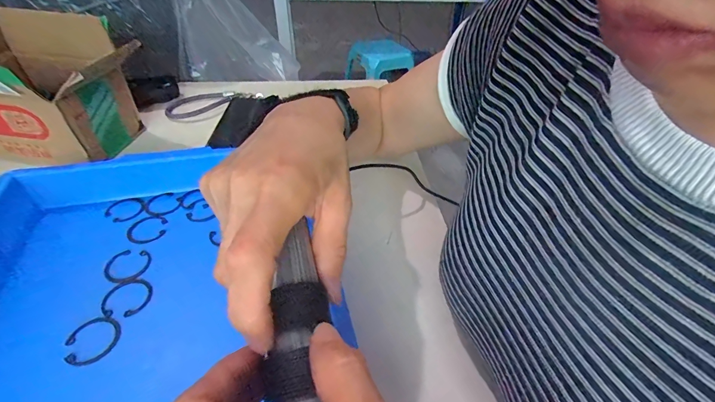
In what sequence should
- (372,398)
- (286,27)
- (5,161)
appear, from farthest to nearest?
1. (286,27)
2. (5,161)
3. (372,398)

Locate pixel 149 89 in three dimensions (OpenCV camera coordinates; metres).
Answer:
(-0.324, -0.173, 0.536)

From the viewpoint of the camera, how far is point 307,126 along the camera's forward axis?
209 mm

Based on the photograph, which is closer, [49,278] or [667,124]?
[667,124]

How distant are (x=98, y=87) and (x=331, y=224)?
1.305 feet

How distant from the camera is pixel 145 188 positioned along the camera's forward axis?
1.222 ft

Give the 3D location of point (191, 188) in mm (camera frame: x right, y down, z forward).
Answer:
(-185, -14, 385)

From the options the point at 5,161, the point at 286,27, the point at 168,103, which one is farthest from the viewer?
the point at 286,27

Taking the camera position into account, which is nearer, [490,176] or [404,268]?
[490,176]

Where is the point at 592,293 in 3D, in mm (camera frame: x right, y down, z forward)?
(105, 41, 154)

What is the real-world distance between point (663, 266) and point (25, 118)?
533 mm

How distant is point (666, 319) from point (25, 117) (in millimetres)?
537

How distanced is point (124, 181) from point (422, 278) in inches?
12.66

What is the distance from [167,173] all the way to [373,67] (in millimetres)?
1473

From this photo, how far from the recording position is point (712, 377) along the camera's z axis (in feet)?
0.392

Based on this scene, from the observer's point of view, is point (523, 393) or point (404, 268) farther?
point (404, 268)

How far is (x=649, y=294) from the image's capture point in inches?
5.31

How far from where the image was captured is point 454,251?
0.253m

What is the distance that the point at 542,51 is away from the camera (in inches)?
8.20

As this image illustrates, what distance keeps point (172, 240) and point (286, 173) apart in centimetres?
22.3

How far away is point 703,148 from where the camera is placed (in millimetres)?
122

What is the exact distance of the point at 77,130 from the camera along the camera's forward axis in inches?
15.00

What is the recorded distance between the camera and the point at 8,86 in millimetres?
325
